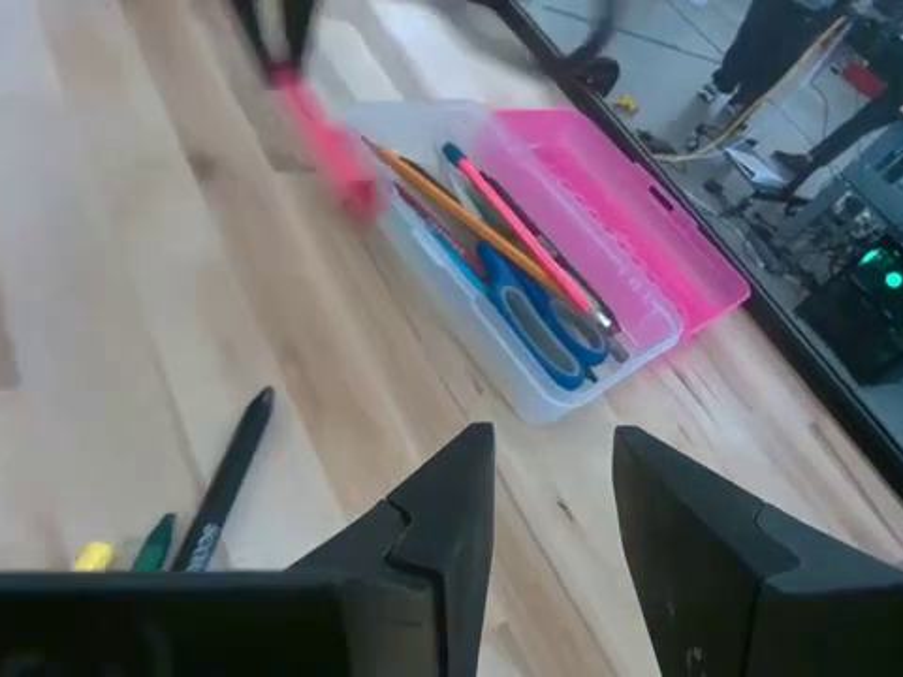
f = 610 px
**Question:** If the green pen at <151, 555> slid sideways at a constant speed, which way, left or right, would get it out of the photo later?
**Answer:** right

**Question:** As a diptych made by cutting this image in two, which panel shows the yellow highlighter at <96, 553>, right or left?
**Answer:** left

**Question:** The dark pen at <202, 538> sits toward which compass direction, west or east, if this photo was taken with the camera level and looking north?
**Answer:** west

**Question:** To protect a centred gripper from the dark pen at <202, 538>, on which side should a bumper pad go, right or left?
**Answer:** left

